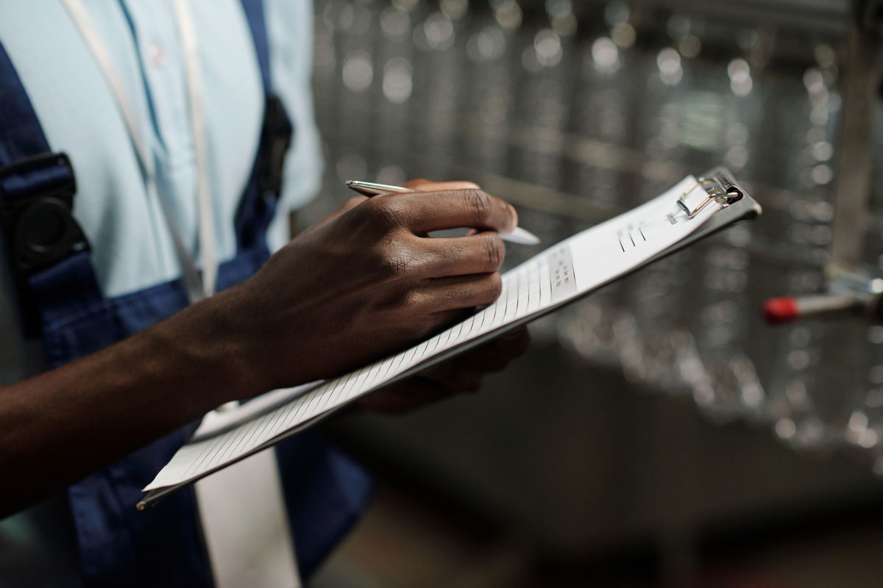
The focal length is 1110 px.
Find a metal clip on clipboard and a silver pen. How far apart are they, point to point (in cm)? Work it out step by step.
Metal clip on clipboard: pixel (714, 190), depth ≈ 50.9 cm
Silver pen: pixel (387, 189), depth ≈ 53.3 cm
Difference in the image plane ≈ 15.1 cm
Depth difference = 53.3 - 50.9 = 2.4 cm
Distance = √(difference in the image plane² + depth difference²) = √(15.1² + 2.4²) = 15.3 cm
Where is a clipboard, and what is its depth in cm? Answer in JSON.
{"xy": [552, 282], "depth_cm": 52.8}
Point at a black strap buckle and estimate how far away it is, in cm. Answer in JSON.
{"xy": [274, 147], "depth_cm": 69.1}
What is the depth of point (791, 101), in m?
0.823
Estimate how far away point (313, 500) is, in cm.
73.6
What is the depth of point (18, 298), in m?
0.571
